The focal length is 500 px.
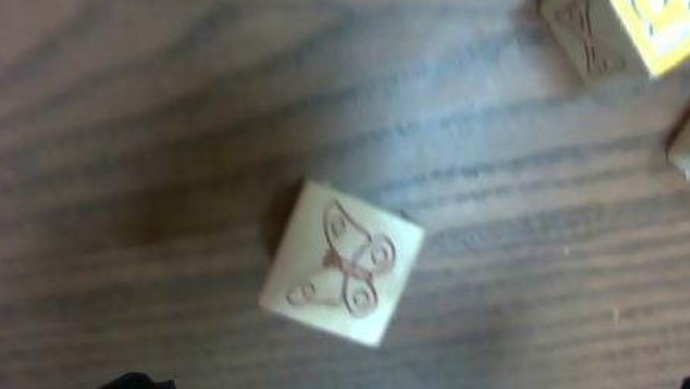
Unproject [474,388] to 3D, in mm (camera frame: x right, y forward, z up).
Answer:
(40, 148, -59)

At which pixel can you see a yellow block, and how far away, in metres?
(664,3), 0.110 metres

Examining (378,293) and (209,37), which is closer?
(378,293)

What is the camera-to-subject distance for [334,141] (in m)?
0.141

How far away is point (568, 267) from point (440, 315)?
0.042 meters

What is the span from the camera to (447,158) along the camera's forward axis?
5.58 inches

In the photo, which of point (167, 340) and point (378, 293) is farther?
point (167, 340)

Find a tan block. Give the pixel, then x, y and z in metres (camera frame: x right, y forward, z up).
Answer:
[344, 262], at (0.000, 0.112, -0.015)

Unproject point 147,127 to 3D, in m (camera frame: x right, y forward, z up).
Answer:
(-0.051, 0.139, 0.017)

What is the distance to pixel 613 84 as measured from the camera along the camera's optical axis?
14.2 centimetres

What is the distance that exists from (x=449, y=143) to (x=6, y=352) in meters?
0.132

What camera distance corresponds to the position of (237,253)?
0.466 ft

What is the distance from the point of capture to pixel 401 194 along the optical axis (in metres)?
0.142

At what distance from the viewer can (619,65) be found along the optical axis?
0.120 metres

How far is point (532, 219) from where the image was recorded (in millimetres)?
144

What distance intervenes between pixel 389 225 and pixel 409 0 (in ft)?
0.214

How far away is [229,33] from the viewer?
0.138m

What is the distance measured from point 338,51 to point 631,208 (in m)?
0.099
